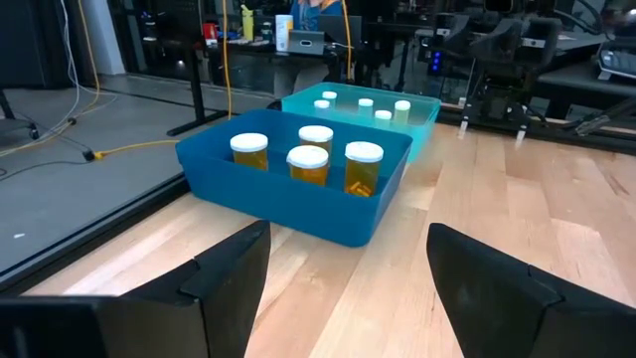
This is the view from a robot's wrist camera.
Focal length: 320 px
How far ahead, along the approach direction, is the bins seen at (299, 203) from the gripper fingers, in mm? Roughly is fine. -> 207 mm
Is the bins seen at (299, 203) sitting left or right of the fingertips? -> left
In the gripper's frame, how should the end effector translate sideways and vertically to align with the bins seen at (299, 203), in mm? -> 33 mm left; 78 mm down
